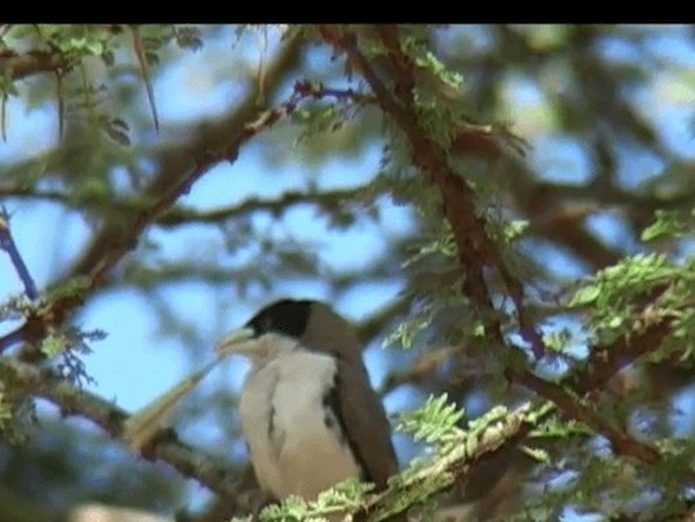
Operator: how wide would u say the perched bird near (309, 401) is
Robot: Width-wise, the perched bird near (309, 401) comes in at 0.07 m.
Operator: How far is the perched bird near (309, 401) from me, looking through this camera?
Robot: Measured from the camera, the perched bird near (309, 401) is 1.26 m away.
